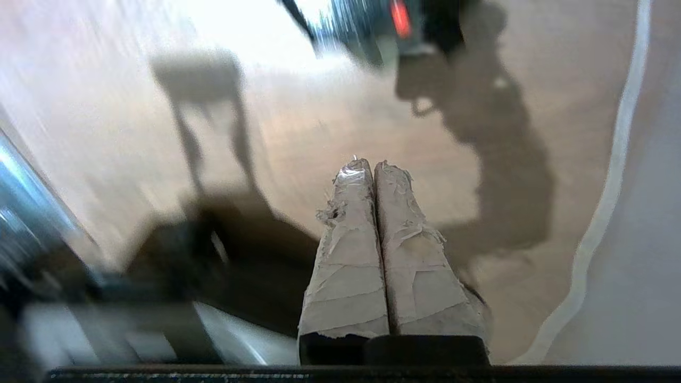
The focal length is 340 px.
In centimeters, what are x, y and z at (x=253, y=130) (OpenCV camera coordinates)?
(-14.4, -10.5, 56.1)

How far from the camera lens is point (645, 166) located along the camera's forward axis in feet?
1.786

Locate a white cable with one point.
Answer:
[612,186]

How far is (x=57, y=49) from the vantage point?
1.690ft

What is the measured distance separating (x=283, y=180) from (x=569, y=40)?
0.475 metres

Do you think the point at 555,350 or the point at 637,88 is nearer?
the point at 637,88

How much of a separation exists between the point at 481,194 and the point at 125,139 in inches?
24.36

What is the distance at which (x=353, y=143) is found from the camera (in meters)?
0.561

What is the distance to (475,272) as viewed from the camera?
684 mm

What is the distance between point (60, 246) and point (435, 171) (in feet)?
2.490

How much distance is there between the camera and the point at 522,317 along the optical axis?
2.432 ft

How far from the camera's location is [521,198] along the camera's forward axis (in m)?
0.595

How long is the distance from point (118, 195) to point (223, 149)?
9.58 inches

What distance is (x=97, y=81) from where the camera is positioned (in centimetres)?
53.6

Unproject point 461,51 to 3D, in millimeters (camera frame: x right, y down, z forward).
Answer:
(169, -202, 481)

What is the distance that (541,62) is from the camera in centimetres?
48.1

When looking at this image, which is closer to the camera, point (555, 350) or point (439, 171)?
point (439, 171)

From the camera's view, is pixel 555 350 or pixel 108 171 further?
pixel 555 350
